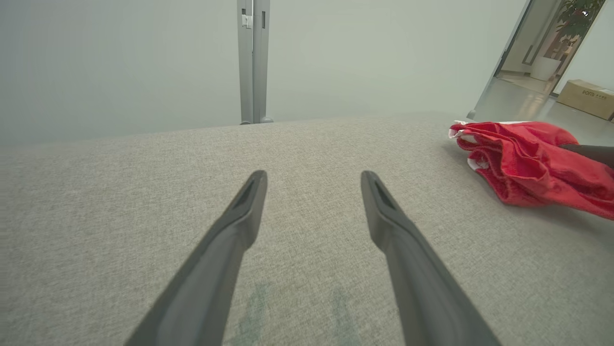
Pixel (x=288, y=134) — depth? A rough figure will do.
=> ~30cm
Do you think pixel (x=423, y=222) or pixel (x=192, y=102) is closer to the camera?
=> pixel (x=423, y=222)
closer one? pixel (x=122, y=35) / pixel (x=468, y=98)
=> pixel (x=122, y=35)
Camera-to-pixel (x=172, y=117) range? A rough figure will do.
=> ~53cm
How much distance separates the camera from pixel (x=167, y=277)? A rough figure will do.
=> ~14cm
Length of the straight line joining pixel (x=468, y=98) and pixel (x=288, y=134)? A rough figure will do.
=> ~91cm
